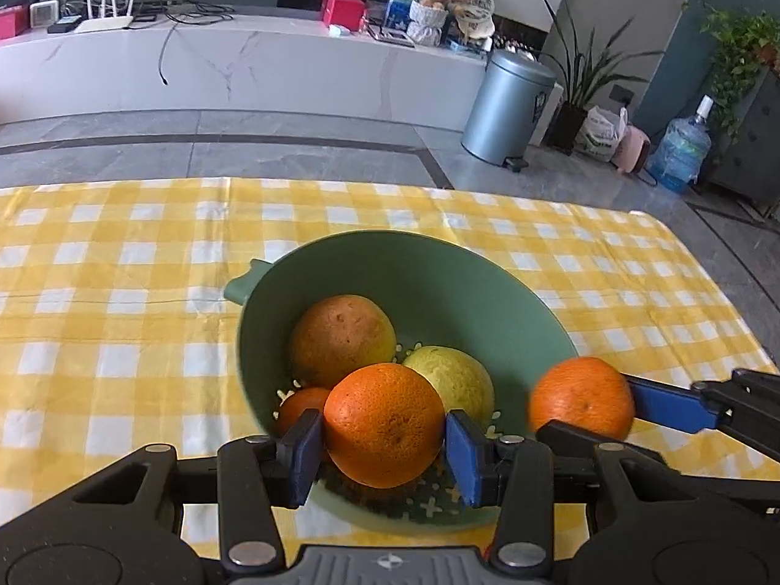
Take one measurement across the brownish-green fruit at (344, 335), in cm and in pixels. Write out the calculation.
Real span ≈ 6.4 cm
Opposite edges: (289, 360), (387, 316)
Span in pixels = sqrt((387 - 289)^2 + (360 - 316)^2) = 107 px
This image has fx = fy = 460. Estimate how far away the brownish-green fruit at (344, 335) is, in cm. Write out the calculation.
Distance = focal length * real span / span in pixels = 460 * 6.4 / 107 = 27.5 cm
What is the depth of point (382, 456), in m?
0.136
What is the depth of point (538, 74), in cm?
136.2
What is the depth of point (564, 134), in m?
1.875
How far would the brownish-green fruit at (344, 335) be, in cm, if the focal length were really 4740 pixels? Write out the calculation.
Distance = focal length * real span / span in pixels = 4740 * 6.4 / 107 = 283.5 cm
